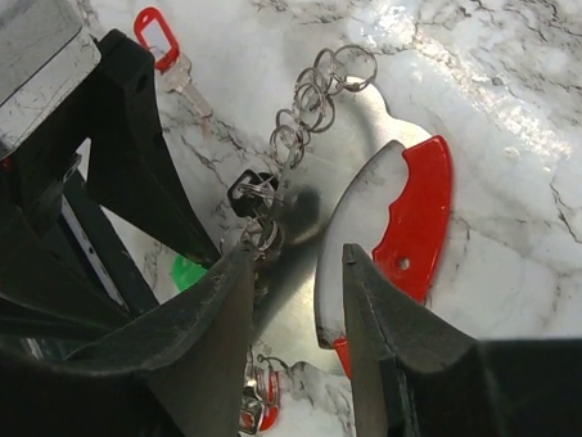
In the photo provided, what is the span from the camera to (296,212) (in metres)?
0.26

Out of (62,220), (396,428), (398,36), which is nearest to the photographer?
(396,428)

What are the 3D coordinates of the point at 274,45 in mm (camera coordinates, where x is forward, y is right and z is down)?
(274, -9, -95)

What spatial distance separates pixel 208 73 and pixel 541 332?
0.723 ft

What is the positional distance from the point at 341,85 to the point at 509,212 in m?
0.10

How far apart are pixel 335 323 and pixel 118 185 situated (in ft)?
0.39

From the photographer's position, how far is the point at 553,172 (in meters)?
0.20

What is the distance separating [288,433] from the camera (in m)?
0.26

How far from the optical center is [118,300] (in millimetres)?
326

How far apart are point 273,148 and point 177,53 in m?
0.10

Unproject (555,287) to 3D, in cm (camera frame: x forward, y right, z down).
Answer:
(20.0, 10.7, 2.8)

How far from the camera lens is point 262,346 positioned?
0.27 meters

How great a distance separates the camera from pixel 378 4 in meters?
0.24

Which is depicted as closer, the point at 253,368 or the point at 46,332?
the point at 46,332

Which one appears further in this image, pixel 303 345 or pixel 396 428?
pixel 303 345

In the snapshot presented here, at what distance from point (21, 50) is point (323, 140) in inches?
6.39

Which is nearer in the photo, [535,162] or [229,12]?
[535,162]

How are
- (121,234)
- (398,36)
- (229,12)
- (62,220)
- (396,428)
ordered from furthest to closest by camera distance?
(62,220) → (121,234) → (229,12) → (398,36) → (396,428)

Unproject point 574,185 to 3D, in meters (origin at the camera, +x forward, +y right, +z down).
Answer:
(0.198, 0.115, -0.013)

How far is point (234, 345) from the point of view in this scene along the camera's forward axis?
0.380 feet

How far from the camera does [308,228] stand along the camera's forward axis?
0.26 metres

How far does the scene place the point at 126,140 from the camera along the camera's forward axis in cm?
19.8

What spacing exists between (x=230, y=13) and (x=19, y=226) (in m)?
0.19
